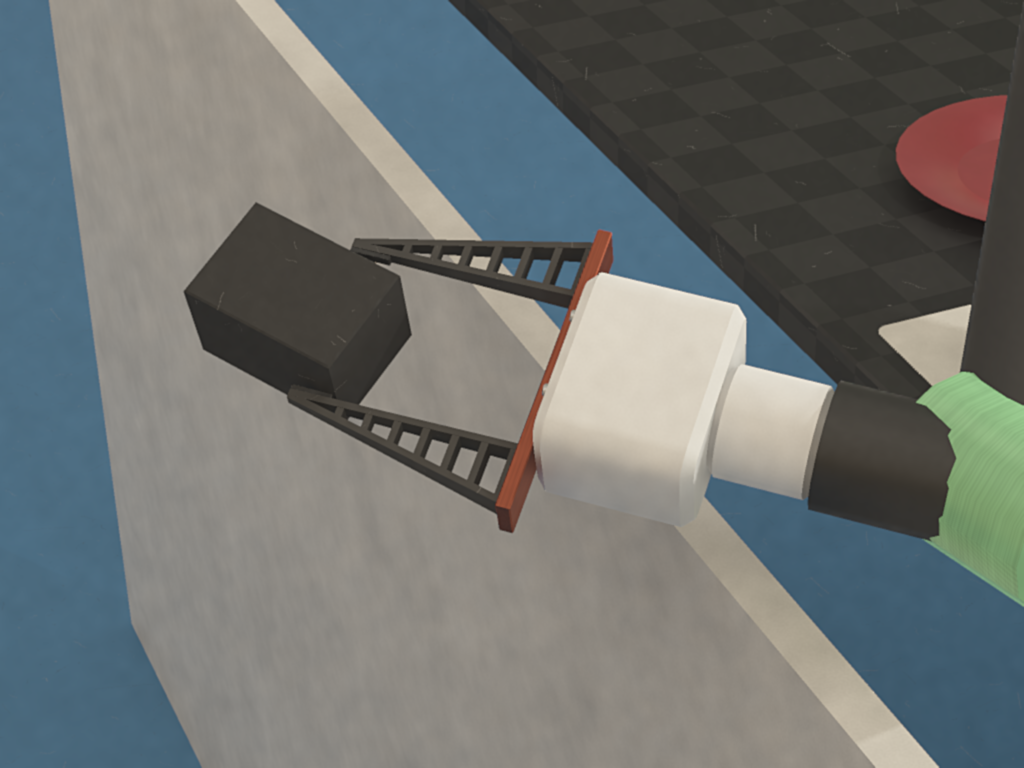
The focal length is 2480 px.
### The box at pixel (298, 308) closer than 0.5 m to the lens? Yes or no?
No.

### The point at (945, 127) closer than 4 m to the lens? Yes or no?
Yes.

### The point at (235, 249) closer than 1.5 m to the lens? Yes or no?
Yes.

### The point at (808, 434) closer than 0.5 m to the lens? Yes or no?
No.

### The point at (415, 227) closer than 1.9 m to the lens? Yes or no?
Yes.

